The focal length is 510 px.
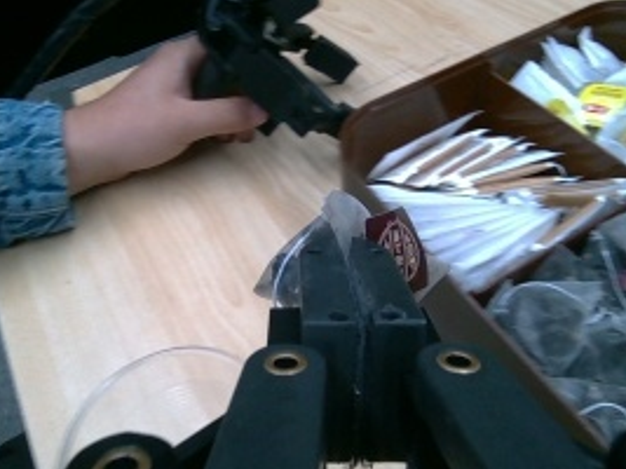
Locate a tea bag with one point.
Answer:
(343, 214)

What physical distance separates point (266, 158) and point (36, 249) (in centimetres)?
16.4

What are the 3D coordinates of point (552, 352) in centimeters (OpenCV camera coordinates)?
(10.1, 5.0, 21.7)

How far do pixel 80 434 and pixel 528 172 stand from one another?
0.273 metres

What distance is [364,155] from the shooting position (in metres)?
0.299

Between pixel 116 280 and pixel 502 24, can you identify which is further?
pixel 502 24

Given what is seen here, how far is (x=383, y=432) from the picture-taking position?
3.08 inches

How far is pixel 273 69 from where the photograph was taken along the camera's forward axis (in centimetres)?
29.7

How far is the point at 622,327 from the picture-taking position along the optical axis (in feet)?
0.715

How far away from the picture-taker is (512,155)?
30.3 centimetres

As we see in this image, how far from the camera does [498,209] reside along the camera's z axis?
0.832ft

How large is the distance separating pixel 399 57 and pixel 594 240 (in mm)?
248

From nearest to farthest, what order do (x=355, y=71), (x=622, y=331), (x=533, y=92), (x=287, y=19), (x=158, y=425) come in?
(x=622, y=331)
(x=158, y=425)
(x=287, y=19)
(x=533, y=92)
(x=355, y=71)

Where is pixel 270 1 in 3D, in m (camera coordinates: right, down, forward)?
(-0.024, -0.132, 0.288)

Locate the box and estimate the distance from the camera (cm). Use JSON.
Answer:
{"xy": [413, 106], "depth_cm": 31.1}

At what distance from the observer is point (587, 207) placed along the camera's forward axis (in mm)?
251

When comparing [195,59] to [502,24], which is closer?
[195,59]

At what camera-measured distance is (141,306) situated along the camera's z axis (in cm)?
29.4

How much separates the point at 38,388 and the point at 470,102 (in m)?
0.307
